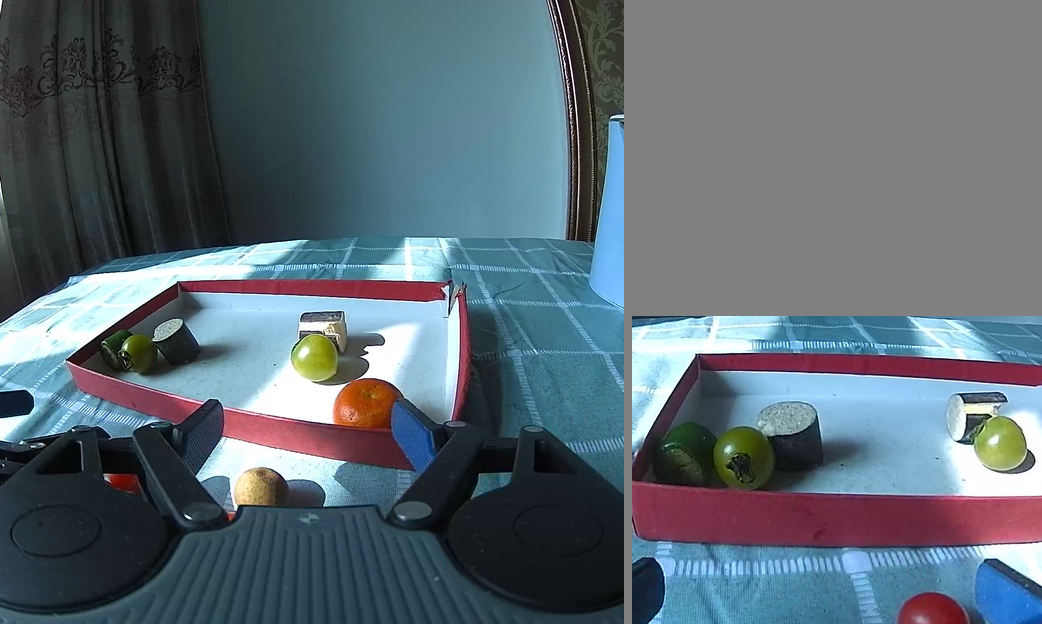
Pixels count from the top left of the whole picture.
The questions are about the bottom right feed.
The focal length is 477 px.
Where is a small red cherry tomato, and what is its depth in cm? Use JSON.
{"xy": [933, 622], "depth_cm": 16.3}
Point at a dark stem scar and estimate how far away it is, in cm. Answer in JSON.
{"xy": [743, 457], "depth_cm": 23.9}
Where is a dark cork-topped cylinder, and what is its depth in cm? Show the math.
Location: (791, 435)
Edges: (783, 401), (797, 471)
Span in pixels = √((797 - 783)² + (471 - 401)²) = 71 px
Real span ≈ 4.2 cm
Distance from the camera = focal length × real span / span in pixels = 477 × 4.2 / 71 = 28.2 cm
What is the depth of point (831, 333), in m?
0.56
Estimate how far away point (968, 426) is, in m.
0.31
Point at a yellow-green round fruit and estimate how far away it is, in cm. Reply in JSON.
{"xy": [1001, 443], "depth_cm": 28.0}
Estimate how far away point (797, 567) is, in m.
0.21
